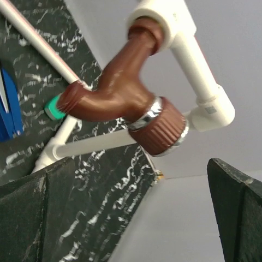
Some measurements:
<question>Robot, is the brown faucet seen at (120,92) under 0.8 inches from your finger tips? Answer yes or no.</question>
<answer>no</answer>
